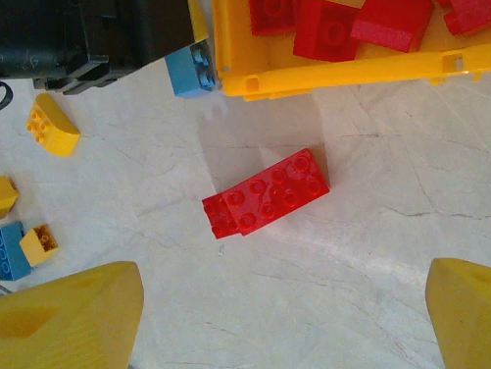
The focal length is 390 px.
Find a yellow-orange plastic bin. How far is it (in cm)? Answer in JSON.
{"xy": [360, 75], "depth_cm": 16.1}
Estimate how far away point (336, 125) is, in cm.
25.0
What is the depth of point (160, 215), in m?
0.339
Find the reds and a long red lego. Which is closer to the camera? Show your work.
Reds: at (389, 17), depth ≈ 19.6 cm
Long red lego: at (267, 192), depth ≈ 24.4 cm
Compare the depths: 19.6 < 24.4
Closer: reds
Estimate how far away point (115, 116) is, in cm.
34.9
